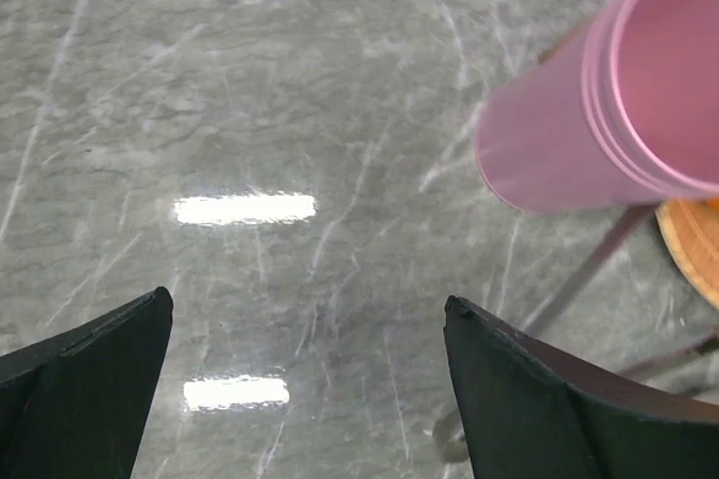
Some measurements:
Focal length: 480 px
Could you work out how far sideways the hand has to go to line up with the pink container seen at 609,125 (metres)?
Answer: 0.133 metres to the right, roughly.
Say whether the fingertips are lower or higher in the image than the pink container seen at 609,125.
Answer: In the image, the fingertips appear lower than the pink container seen at 609,125.
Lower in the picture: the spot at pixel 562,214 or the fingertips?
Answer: In the picture, the fingertips appear lower than the spot at pixel 562,214.
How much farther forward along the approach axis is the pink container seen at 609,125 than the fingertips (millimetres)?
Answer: Approx. 100 millimetres.
